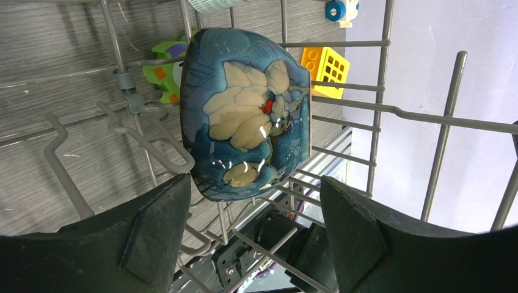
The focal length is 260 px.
how far between the dish rack near [15, 135] and the blue-white patterned bowl near [245, 94] -> about 15.3 cm
Hey, how wide's the blue-white patterned bowl? -> about 7.4 cm
Could you figure out which of the blue-white patterned bowl and the dish rack is farther away? -> the dish rack
